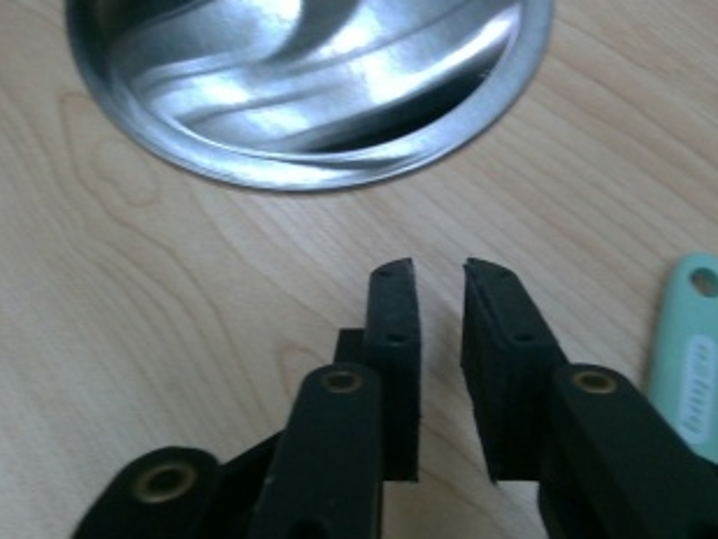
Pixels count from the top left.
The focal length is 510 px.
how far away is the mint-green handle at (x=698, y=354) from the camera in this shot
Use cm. 10.9 centimetres
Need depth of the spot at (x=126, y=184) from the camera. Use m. 0.139 metres
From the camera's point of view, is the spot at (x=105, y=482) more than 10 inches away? No
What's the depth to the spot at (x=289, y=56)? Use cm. 14.4 centimetres
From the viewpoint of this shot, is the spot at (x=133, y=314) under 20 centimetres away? Yes
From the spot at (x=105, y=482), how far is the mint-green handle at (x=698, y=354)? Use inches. 5.4 inches
